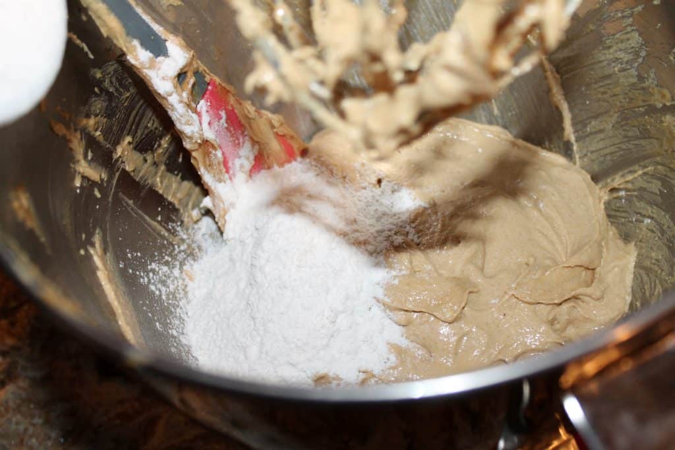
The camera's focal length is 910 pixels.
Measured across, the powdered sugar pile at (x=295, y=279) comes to 8.2 cm.
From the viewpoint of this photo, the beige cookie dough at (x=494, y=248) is 30.7 cm away.
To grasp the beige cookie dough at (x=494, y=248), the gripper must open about 11.5 cm.
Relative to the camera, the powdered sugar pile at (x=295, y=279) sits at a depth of 29.6 cm.
